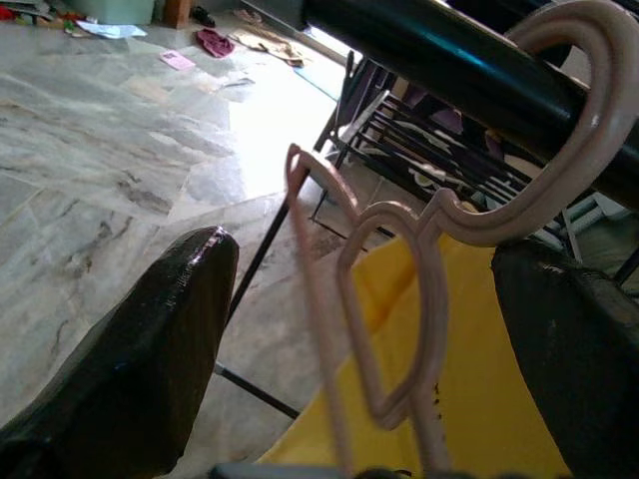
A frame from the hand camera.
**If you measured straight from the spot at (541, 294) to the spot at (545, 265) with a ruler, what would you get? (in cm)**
approximately 0.6 cm

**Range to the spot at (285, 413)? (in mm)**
approximately 874 mm

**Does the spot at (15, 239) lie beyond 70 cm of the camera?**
yes

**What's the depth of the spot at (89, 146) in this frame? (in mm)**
approximately 1192 mm

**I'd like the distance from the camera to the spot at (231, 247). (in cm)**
approximately 9.9 cm

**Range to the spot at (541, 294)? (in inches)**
approximately 3.1 in

